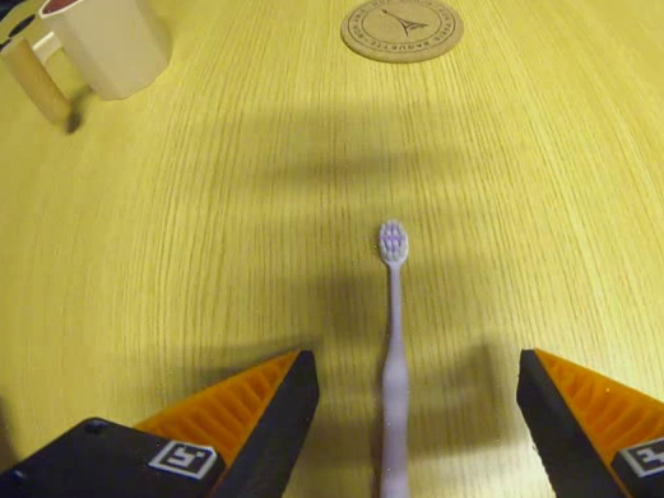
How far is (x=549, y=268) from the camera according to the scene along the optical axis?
18.3 centimetres

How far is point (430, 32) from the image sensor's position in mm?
250

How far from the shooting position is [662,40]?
0.22 m

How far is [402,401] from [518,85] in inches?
8.71

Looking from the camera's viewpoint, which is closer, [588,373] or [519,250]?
[588,373]

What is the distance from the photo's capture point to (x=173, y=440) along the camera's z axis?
100 millimetres

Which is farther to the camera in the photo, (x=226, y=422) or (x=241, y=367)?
(x=241, y=367)

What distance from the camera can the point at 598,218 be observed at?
18.5 centimetres

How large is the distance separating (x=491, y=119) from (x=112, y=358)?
0.892 feet

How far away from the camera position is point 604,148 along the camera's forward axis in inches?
7.79

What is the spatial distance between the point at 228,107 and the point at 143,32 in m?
0.10

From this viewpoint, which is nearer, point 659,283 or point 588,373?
point 588,373

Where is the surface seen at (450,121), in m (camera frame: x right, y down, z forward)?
(0.068, -0.084, 0.222)

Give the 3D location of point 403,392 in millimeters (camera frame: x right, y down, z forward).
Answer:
(29, 73, 171)

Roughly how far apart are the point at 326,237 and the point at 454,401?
110mm

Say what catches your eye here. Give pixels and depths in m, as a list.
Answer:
- pale pink toothbrush (393, 377): 0.173 m
- coaster (402, 27): 0.256 m
- cup (101, 29): 0.212 m

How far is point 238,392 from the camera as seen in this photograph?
0.13m

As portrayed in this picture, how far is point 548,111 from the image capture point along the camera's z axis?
0.21 m
